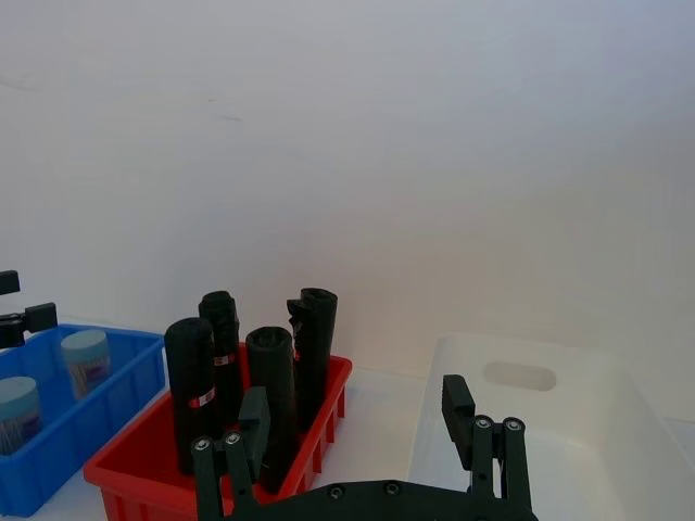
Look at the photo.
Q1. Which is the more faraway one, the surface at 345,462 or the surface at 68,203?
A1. The surface at 68,203

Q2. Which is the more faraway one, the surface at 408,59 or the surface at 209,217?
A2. The surface at 209,217

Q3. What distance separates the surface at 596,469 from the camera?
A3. 17.5 inches

